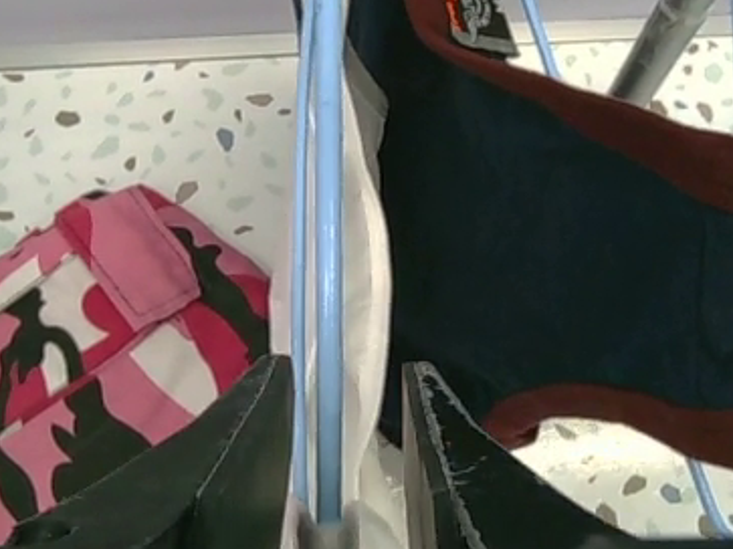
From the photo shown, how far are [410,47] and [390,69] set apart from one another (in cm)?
2.4

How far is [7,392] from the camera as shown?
0.503 m

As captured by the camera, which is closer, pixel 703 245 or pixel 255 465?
pixel 255 465

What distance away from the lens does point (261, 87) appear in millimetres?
628

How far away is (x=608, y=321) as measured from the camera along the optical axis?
0.227m

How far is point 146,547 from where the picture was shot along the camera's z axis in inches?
2.56

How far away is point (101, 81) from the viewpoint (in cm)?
62.4

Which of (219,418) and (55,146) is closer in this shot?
(219,418)

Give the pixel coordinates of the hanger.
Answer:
(324, 158)

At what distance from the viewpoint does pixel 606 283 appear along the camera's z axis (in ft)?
0.735

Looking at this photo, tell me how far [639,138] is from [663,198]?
1.6 cm

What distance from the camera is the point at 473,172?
303mm

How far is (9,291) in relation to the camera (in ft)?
1.724

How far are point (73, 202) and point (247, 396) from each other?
477 millimetres

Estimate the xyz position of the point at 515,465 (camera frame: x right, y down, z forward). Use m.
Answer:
(0.018, 0.023, 0.094)

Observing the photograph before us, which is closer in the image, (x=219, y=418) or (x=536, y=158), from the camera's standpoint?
(x=219, y=418)

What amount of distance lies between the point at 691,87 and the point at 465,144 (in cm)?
43.2

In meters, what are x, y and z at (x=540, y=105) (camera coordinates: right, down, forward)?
(0.051, -0.049, 0.227)
